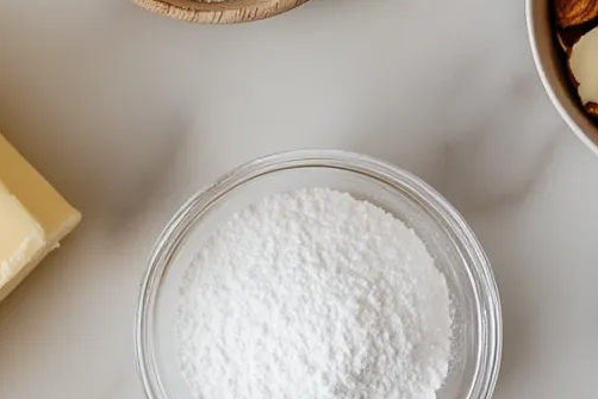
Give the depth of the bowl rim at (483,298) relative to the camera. Its depth is about 349 millimetres.
